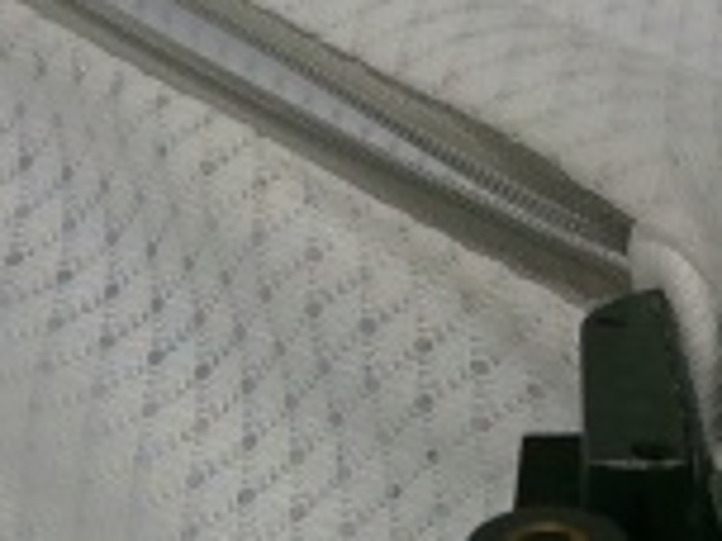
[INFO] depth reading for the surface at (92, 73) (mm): 201
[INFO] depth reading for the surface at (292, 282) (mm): 171
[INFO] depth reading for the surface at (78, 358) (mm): 171
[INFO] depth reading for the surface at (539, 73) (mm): 182
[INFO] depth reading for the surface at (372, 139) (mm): 189
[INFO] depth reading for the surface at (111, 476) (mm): 154
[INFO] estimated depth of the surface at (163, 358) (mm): 170
